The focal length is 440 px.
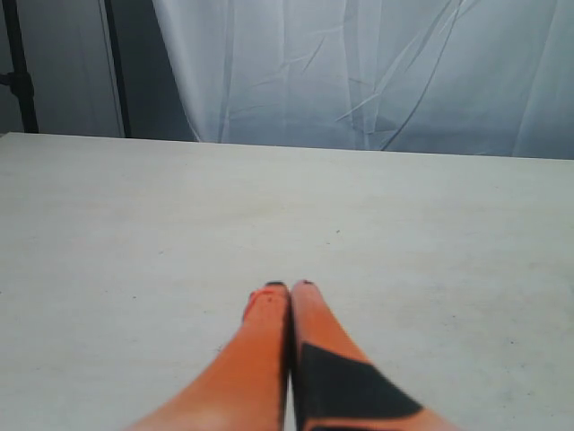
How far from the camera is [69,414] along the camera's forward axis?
28.9cm

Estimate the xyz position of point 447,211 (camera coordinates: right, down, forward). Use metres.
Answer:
(0.197, 0.019, 0.538)

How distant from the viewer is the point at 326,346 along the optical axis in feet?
0.273

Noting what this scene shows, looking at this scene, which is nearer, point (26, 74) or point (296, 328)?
point (296, 328)

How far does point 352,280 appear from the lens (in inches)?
16.40

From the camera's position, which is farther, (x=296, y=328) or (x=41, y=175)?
(x=41, y=175)

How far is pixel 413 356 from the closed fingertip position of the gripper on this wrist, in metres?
0.260

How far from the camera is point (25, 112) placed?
727 mm

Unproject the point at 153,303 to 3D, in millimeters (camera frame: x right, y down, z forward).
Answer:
(-112, 92, 379)

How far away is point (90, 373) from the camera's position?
317mm

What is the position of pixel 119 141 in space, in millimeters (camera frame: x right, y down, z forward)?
(-251, -82, 674)

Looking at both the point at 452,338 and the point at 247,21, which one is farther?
the point at 247,21

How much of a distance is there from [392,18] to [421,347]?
0.514 metres

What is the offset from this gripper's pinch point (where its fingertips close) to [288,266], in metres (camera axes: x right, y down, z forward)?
(0.001, 0.037, 0.311)

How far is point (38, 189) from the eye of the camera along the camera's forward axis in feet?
1.765

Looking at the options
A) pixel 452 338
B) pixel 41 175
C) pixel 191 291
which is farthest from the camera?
pixel 41 175

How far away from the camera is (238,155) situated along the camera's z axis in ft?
2.130

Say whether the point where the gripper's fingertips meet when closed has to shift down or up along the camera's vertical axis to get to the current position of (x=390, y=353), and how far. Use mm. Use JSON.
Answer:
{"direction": "down", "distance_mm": 90}

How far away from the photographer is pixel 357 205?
1.774 feet

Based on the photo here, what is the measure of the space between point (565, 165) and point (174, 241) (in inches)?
23.01

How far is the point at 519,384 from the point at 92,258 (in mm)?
379

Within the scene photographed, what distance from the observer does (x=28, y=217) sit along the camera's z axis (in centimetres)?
48.5

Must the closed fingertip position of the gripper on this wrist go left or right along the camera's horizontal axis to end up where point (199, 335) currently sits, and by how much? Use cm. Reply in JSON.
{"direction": "left", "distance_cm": 6.9}

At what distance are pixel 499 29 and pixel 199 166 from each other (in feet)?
1.629

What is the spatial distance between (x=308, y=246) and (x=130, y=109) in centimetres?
78.8

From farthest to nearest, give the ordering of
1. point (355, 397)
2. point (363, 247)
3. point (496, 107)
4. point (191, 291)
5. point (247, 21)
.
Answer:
point (496, 107) > point (247, 21) > point (363, 247) > point (191, 291) > point (355, 397)
